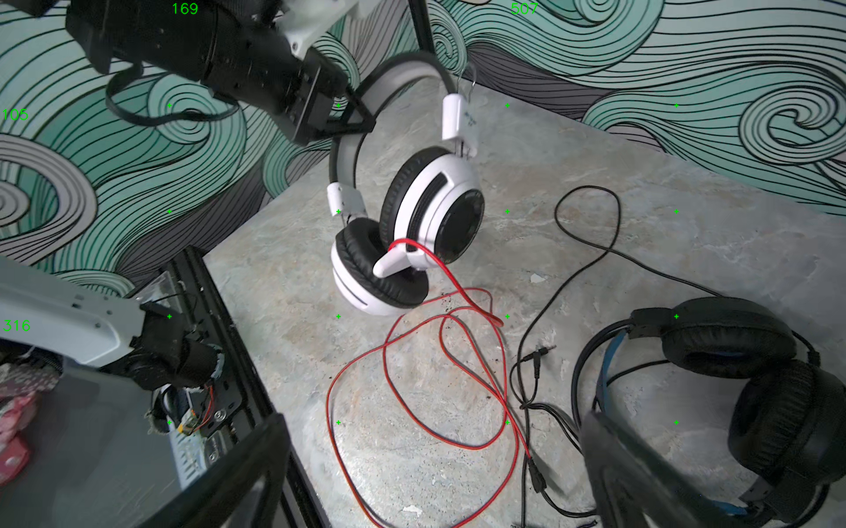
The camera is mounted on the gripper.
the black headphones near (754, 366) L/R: right
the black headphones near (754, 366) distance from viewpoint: 291 mm
